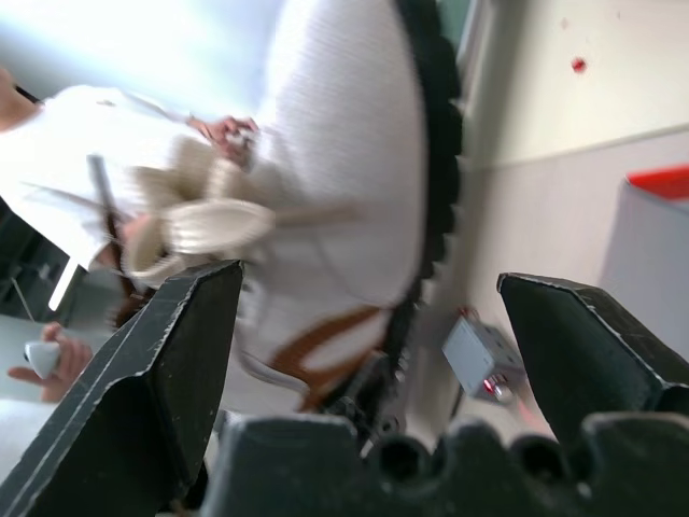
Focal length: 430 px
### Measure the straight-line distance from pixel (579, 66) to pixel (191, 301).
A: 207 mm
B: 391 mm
B: 391 mm

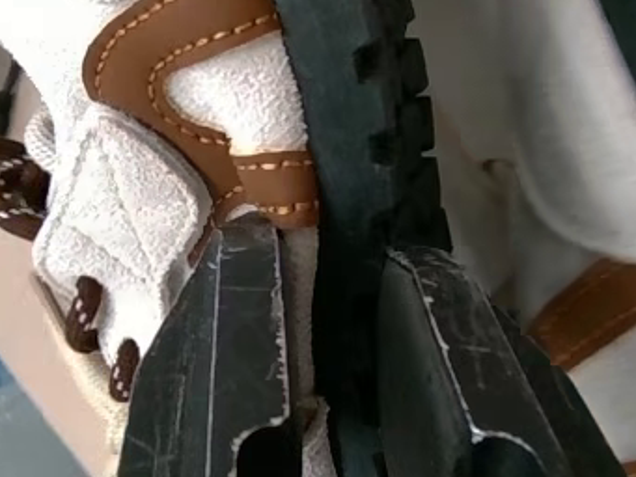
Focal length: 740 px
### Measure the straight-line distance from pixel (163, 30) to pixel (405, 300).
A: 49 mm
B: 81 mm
A: 49 mm

